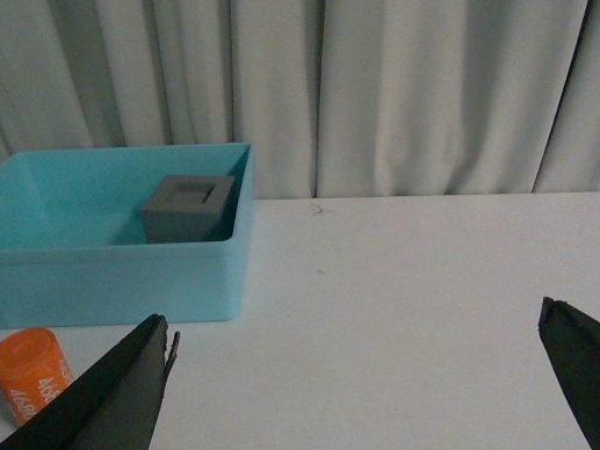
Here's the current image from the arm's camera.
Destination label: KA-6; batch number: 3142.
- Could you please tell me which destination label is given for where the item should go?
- The destination label is KA-6.
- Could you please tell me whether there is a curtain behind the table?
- Yes, there is.
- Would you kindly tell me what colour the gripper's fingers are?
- Black.
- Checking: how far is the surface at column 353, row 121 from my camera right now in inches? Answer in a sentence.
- The surface at column 353, row 121 lies at roughly 24.3 in from the camera.
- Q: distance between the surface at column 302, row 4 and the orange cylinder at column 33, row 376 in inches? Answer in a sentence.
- The distance from the surface at column 302, row 4 to the orange cylinder at column 33, row 376 is 18.5 in.
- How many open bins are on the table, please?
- Just one.
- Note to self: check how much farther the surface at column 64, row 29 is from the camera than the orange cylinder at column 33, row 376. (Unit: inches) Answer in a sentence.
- The additional distance from the camera to the surface at column 64, row 29, beyond the orange cylinder at column 33, row 376, is 9.2 in.
